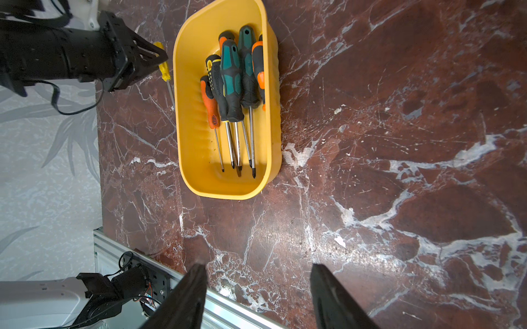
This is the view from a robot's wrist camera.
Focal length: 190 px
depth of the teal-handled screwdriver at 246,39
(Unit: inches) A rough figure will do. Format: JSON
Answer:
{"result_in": 10}
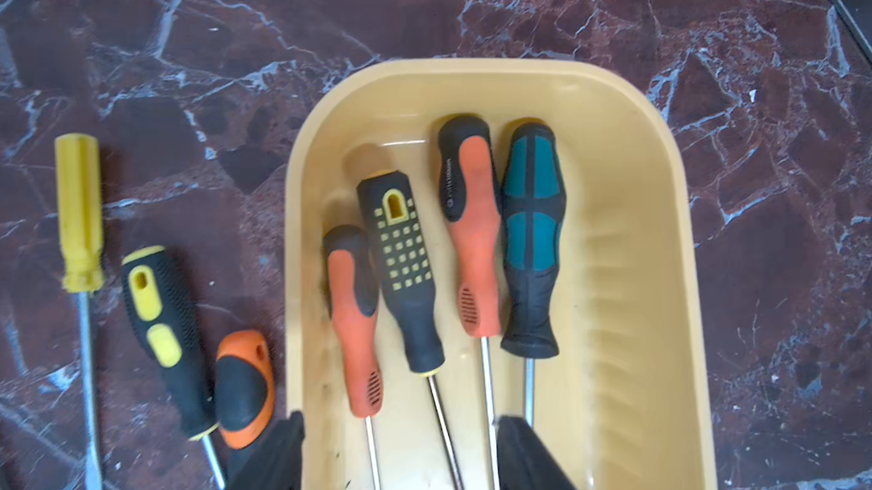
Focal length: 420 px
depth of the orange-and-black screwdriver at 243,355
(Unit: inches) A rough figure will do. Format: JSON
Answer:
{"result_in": 7}
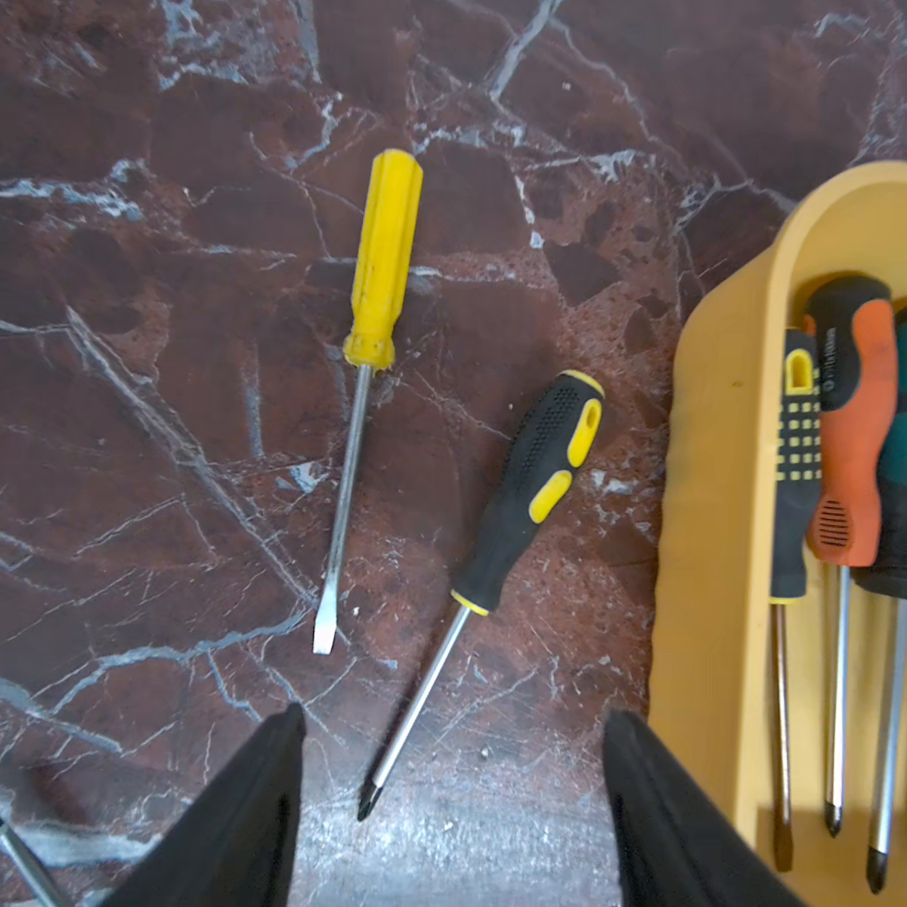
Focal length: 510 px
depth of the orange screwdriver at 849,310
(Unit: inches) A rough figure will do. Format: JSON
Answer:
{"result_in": 7}
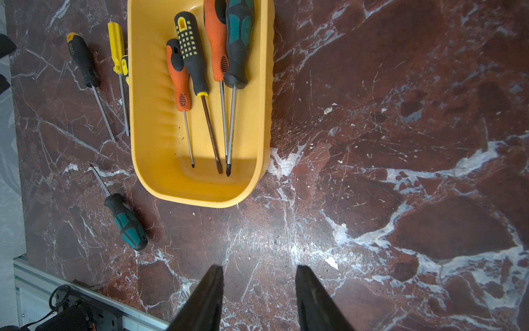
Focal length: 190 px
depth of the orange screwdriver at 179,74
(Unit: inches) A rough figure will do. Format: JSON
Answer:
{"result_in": 9}
